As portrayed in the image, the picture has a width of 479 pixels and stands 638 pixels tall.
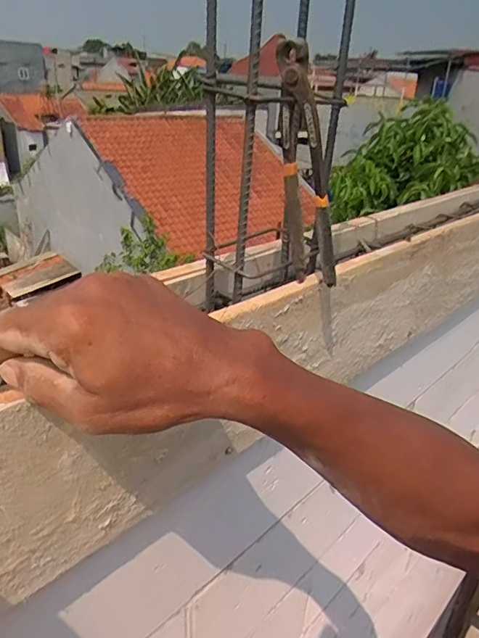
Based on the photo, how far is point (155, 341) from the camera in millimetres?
253

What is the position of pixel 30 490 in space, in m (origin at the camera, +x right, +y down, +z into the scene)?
(-0.143, 0.117, 0.336)

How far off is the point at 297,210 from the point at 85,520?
1.078ft

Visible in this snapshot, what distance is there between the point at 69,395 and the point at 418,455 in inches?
8.17

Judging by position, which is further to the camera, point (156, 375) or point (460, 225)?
point (460, 225)

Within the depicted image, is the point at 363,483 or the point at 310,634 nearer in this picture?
the point at 363,483

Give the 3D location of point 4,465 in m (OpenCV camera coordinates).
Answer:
(-0.150, 0.094, 0.314)

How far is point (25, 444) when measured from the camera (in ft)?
1.052

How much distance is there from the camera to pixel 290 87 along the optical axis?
424 mm

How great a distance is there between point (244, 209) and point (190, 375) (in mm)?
233

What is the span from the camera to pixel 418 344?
2.581 ft

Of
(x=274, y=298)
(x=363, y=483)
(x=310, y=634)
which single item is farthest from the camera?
(x=310, y=634)

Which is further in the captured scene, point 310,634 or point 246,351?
point 310,634

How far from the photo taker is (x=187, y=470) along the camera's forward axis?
0.447 m

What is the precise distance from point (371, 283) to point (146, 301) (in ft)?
1.282

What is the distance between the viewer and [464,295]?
867 mm

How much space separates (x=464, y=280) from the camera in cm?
83.2

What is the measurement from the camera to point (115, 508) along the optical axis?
1.321ft

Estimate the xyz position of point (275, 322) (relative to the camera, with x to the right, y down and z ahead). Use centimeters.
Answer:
(3.5, 0.4, 48.1)

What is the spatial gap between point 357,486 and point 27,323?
0.214 m

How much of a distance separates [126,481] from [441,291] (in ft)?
1.902

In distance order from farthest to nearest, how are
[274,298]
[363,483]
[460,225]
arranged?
[460,225] > [274,298] > [363,483]

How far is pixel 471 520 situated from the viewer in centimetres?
31.1
